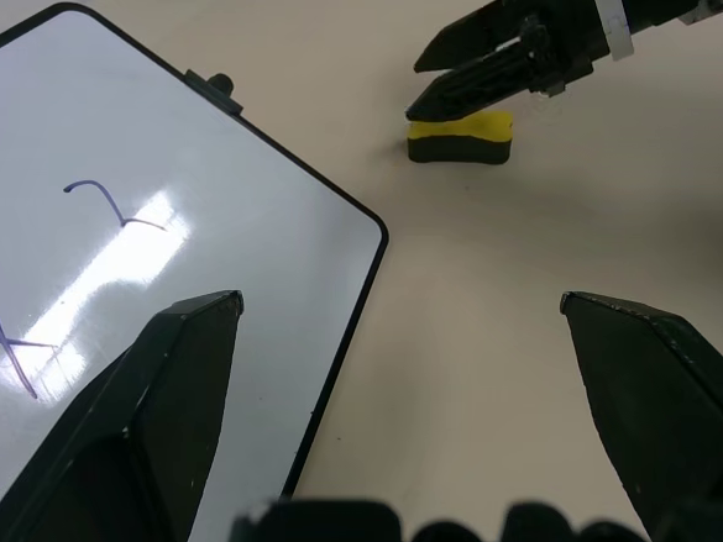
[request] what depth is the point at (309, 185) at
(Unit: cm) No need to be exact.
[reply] 28 centimetres
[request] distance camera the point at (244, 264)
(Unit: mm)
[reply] 240 millimetres
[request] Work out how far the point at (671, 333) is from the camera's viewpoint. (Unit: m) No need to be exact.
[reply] 0.07 metres
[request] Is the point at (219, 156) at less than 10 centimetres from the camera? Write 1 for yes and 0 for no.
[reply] 0
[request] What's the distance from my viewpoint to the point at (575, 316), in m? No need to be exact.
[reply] 0.10 metres
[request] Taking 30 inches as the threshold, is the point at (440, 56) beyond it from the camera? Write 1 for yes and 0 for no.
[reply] 0
